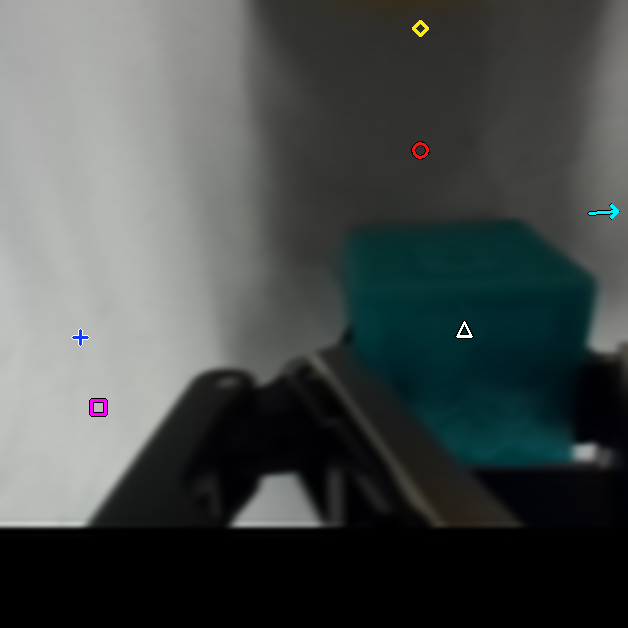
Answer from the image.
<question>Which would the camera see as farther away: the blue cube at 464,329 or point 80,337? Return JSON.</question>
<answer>{"answer": "point 80,337"}</answer>
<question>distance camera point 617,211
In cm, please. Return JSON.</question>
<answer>{"answer_cm": 15.7}</answer>
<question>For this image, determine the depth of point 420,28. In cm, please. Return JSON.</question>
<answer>{"answer_cm": 14.0}</answer>
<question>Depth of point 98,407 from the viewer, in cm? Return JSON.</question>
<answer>{"answer_cm": 20.2}</answer>
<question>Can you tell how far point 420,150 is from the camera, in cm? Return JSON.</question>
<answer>{"answer_cm": 15.4}</answer>
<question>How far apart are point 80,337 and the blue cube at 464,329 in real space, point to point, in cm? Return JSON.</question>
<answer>{"answer_cm": 13.7}</answer>
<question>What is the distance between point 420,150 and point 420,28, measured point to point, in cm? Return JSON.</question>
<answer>{"answer_cm": 3.4}</answer>
